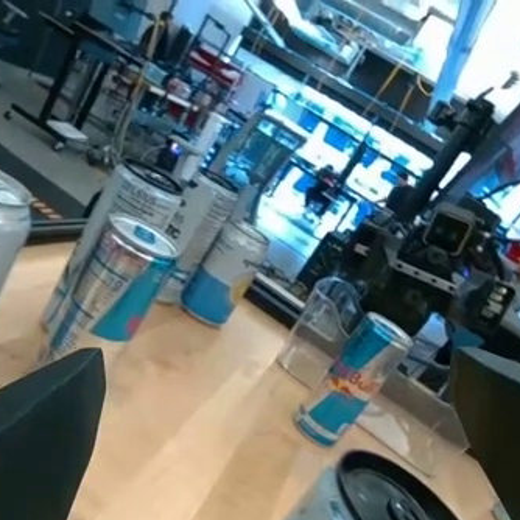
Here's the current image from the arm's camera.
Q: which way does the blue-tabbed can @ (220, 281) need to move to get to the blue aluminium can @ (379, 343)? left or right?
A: right
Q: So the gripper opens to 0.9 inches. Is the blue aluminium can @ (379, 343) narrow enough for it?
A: no
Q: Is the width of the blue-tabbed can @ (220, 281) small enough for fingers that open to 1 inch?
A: no
